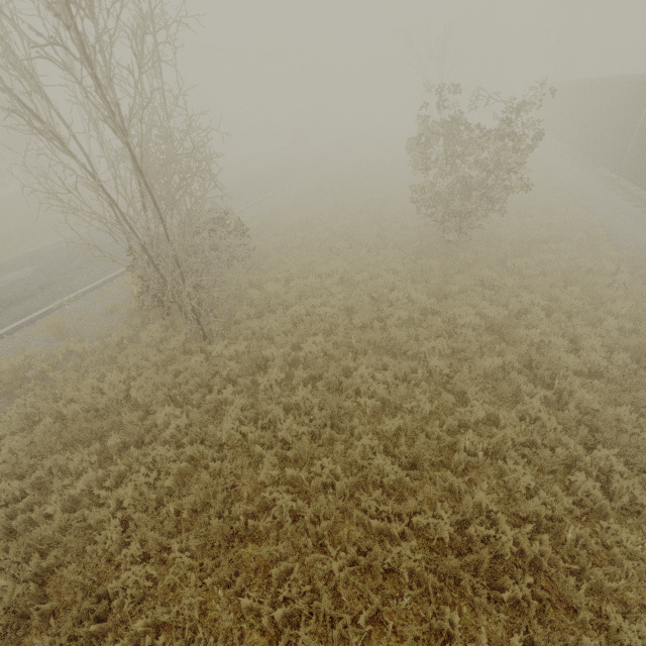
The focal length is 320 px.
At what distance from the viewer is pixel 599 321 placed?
919 cm

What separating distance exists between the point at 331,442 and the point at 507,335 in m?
5.67

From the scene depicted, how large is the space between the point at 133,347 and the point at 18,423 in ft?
9.59

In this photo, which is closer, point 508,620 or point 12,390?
point 508,620

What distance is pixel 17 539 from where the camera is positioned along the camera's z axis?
4.99m

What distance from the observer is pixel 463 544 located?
493 centimetres

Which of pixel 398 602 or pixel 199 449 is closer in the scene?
pixel 398 602

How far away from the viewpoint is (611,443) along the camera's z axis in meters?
5.95

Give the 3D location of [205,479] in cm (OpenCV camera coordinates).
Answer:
(-197, 263, 542)

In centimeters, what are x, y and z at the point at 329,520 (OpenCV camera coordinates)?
(11, 326, 534)

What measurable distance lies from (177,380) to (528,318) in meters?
9.49

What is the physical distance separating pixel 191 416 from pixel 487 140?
12233 millimetres

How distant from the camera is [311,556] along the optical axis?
4.73 meters

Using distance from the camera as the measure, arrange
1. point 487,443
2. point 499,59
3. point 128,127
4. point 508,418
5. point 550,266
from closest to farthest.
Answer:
point 487,443, point 508,418, point 128,127, point 550,266, point 499,59

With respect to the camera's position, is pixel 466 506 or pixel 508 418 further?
pixel 508 418

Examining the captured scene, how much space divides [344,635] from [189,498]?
2951 mm

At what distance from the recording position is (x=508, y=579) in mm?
4238

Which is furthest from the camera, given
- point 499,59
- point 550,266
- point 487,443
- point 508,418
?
point 499,59

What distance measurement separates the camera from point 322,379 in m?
8.02

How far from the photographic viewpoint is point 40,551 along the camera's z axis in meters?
5.22

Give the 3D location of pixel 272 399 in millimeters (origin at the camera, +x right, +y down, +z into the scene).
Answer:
(-1181, 1766, 7484)

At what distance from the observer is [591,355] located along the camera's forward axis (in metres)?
7.53
